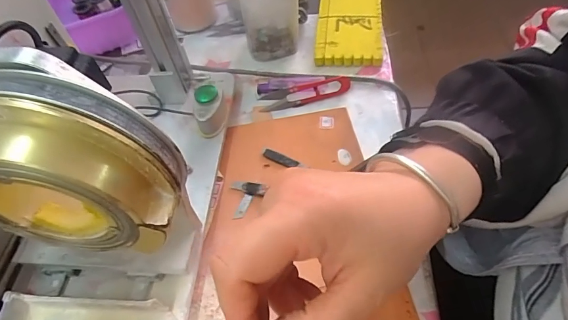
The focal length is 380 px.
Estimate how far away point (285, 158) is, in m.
0.377
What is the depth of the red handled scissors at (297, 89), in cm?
41.8
